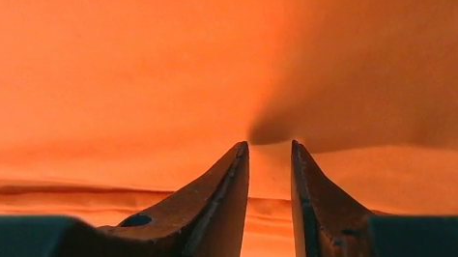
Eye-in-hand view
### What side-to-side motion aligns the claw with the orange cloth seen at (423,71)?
0.052 meters right

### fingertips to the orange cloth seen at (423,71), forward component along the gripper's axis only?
0.007 meters

